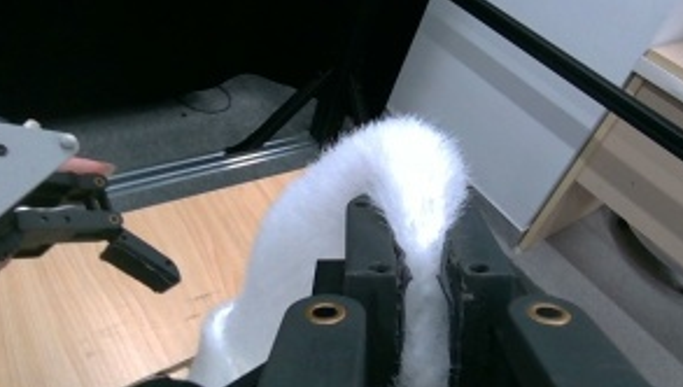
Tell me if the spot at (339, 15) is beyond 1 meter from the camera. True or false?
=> True
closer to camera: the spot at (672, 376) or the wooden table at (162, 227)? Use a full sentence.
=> Between the spot at (672, 376) and the wooden table at (162, 227), the one closer to the camera is the wooden table at (162, 227).
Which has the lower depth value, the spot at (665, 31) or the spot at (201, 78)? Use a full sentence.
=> The spot at (665, 31) and the spot at (201, 78) differ in depth, and the closer of them is the spot at (665, 31).
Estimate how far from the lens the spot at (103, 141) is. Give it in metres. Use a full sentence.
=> The range from the camera to the spot at (103, 141) is 1.61 meters.
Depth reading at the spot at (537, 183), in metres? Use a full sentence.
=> The spot at (537, 183) has a depth from the camera of 1.54 meters.
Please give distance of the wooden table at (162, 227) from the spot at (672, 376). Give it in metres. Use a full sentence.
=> The segment joining the wooden table at (162, 227) and the spot at (672, 376) has a length of 1.50 meters.
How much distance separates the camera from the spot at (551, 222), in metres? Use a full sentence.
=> Measured from the camera, the spot at (551, 222) is 1.65 meters away.
